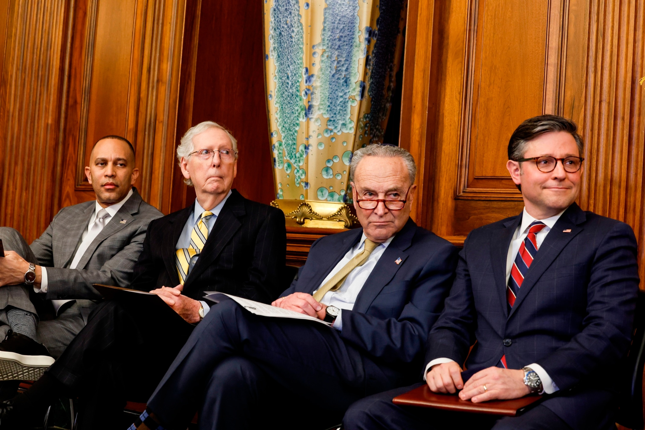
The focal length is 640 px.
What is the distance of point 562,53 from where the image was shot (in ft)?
8.68

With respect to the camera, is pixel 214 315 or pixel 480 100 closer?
pixel 214 315

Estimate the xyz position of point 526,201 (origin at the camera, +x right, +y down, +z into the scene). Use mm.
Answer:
(624, -43, 1965)

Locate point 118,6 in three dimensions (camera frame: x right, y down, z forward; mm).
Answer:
(-1148, -1173, 3613)

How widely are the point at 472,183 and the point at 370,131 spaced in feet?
1.94

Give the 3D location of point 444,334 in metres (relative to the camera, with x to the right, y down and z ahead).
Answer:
(0.36, 0.35, 1.88)

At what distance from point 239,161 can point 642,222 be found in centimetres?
224

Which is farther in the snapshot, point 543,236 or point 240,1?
point 240,1

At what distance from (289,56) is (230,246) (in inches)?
44.1

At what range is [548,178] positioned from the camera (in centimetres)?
188

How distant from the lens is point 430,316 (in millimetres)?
2004

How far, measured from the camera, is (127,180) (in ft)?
10.3

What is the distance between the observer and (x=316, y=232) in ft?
9.80

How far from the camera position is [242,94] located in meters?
3.86

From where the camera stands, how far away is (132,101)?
3510mm

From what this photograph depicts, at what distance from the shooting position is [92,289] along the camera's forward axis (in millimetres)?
2723

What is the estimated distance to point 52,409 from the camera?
292cm

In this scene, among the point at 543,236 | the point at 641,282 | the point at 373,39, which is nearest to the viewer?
the point at 543,236

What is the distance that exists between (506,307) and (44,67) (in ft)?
9.80

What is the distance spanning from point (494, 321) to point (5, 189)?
299 cm

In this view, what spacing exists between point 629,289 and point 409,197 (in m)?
0.80

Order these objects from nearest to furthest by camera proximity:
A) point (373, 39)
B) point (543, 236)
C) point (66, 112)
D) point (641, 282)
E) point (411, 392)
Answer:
point (411, 392)
point (543, 236)
point (641, 282)
point (373, 39)
point (66, 112)

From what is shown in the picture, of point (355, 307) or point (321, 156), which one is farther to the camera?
point (321, 156)
